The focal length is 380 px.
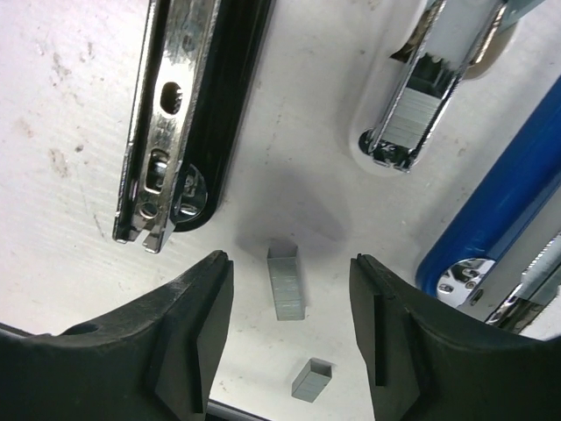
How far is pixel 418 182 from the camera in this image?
0.467ft

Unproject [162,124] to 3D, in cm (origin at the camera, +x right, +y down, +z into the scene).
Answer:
(-3.3, -2.4, 10.9)

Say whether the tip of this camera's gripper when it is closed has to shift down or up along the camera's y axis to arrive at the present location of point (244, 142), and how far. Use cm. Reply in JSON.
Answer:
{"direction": "up", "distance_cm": 4.3}

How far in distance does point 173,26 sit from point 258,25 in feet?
0.092

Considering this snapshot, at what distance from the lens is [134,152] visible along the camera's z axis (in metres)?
0.113

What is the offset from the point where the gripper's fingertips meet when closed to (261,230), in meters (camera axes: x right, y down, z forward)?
(-0.012, -0.010, 0.010)

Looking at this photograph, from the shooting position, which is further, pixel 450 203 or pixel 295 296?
pixel 295 296

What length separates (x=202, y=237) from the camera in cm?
16.3

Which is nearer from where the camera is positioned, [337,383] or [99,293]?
[99,293]

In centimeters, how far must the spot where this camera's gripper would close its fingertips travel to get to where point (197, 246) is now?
4.3

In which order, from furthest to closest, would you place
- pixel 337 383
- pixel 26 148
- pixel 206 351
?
pixel 337 383
pixel 26 148
pixel 206 351

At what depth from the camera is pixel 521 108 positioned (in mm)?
125

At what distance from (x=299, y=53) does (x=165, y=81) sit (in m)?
0.045

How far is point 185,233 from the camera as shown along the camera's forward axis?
163 mm

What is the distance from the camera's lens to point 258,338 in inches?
7.63

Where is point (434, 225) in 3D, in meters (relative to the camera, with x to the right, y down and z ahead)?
(0.063, 0.006, 0.152)

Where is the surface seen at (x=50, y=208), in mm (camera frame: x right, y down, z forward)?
(-95, -1, 161)

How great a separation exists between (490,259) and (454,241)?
0.051 ft

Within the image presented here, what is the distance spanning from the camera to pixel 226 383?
0.703 feet

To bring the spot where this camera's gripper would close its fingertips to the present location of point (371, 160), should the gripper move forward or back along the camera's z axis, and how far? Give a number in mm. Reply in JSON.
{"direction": "back", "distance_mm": 23}

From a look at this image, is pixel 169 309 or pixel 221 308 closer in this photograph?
pixel 169 309

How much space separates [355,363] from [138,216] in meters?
0.139

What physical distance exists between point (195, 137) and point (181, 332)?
65 mm

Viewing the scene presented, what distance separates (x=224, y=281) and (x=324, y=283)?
56mm

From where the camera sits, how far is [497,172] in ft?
0.441

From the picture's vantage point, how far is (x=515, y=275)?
0.408 ft

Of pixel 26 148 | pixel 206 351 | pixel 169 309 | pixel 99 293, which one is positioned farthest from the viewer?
pixel 99 293
